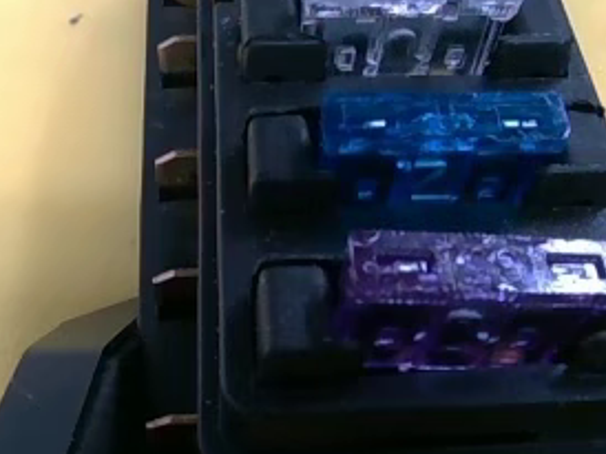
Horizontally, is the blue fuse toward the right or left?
Right
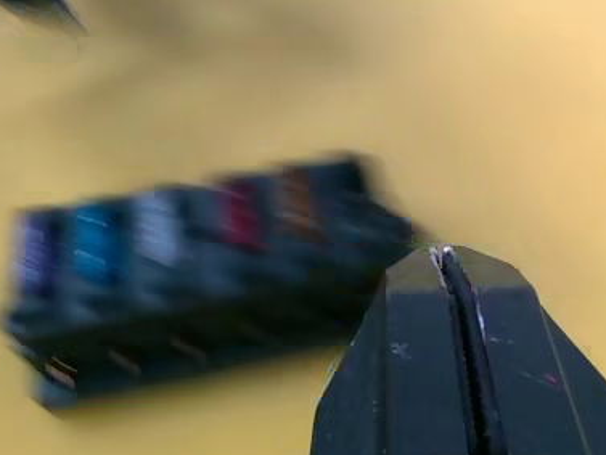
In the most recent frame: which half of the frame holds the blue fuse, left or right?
Left
